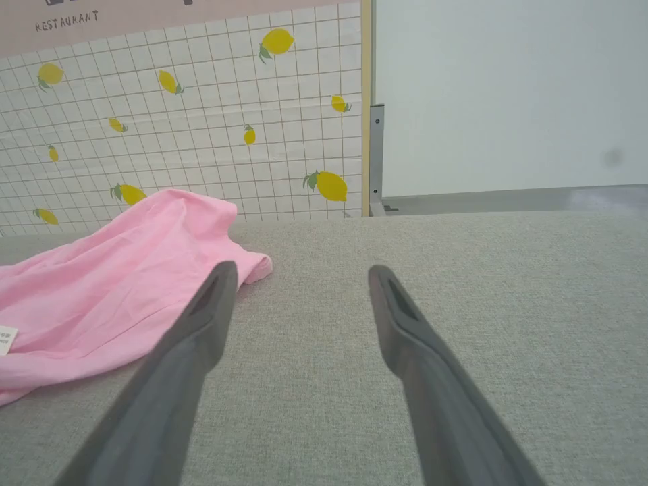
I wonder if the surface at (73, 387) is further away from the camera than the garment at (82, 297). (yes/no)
No
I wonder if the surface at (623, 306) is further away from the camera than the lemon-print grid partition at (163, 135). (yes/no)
No
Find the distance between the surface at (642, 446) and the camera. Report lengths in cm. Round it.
18
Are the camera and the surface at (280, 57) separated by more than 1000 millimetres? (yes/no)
No
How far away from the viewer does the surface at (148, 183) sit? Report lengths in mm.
915
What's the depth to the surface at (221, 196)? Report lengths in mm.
911
